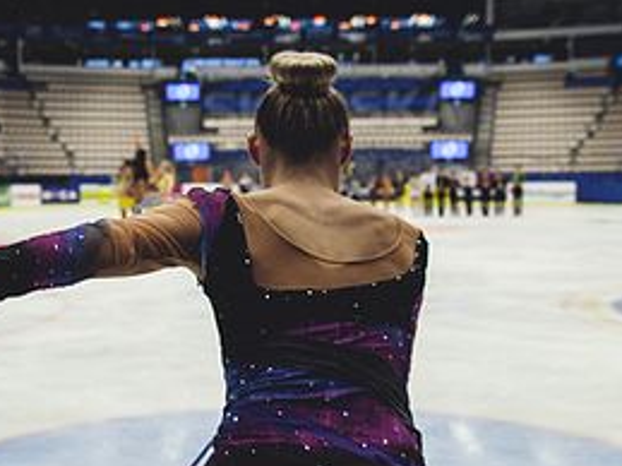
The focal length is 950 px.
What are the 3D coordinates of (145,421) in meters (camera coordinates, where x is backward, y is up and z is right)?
(-4.55, -0.89, -0.79)

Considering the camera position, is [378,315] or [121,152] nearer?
[378,315]

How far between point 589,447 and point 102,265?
3.19 m

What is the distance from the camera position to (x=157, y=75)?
172ft

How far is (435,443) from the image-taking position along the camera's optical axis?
418cm

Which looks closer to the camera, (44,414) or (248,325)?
(248,325)

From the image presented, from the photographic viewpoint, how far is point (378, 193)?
2838 centimetres

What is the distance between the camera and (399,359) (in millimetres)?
1502

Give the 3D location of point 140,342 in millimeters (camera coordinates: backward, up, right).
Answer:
(-6755, -764, -1208)

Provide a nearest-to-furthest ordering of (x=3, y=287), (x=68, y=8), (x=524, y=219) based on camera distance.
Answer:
1. (x=3, y=287)
2. (x=524, y=219)
3. (x=68, y=8)

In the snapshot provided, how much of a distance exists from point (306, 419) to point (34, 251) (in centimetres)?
46

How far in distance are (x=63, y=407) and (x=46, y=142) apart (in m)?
46.1

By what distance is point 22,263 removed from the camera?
1.36 meters

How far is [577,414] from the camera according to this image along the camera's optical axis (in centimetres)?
469

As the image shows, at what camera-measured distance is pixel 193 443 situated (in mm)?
4205

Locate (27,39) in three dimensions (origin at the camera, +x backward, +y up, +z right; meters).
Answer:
(-49.98, 10.36, -15.18)

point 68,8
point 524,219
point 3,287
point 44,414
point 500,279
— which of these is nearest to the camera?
point 3,287

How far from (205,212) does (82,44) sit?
52324 millimetres

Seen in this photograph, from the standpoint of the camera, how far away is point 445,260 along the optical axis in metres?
13.6

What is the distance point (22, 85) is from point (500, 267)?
42.9 metres

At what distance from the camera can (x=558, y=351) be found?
6.33 metres

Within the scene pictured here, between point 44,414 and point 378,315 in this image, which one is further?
point 44,414

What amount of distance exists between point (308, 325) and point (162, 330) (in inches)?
237
